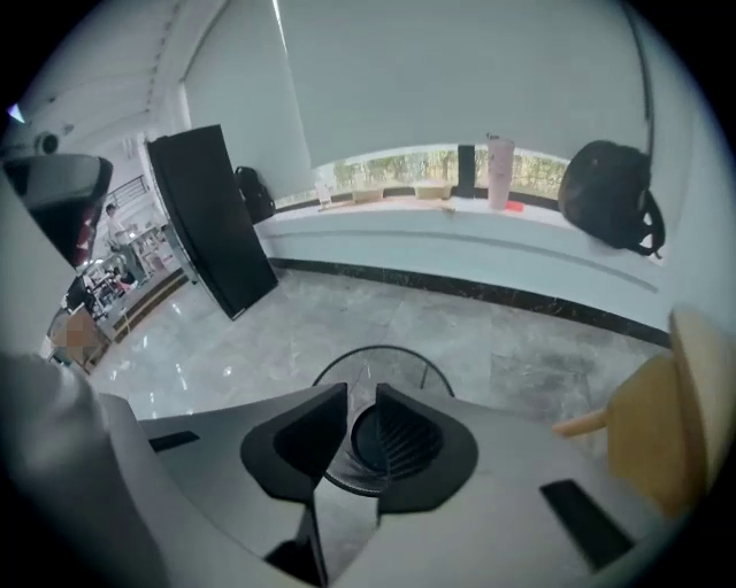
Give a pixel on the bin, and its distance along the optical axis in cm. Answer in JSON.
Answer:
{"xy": [396, 351], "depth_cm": 59.5}

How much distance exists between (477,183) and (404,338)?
0.766 metres

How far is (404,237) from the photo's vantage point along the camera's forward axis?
700 millimetres

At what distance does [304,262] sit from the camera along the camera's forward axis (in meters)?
1.152

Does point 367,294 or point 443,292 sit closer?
point 443,292

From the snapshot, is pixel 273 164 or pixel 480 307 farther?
pixel 273 164

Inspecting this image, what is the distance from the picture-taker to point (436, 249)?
0.665 metres

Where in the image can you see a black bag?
[610, 194]

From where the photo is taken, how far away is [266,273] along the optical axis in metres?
1.029

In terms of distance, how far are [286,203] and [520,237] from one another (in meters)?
1.501

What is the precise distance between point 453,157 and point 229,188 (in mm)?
1153

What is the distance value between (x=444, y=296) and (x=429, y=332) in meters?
0.232

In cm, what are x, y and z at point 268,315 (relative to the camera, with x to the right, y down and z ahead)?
(-51.8, 8.4, 87.4)

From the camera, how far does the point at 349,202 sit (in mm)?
923

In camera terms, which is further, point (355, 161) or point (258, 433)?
point (355, 161)

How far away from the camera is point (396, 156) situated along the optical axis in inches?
30.94

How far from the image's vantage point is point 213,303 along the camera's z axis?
1.040 metres

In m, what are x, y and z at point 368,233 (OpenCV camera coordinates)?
(0.021, -0.304, 0.771)

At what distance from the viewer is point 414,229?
653 millimetres
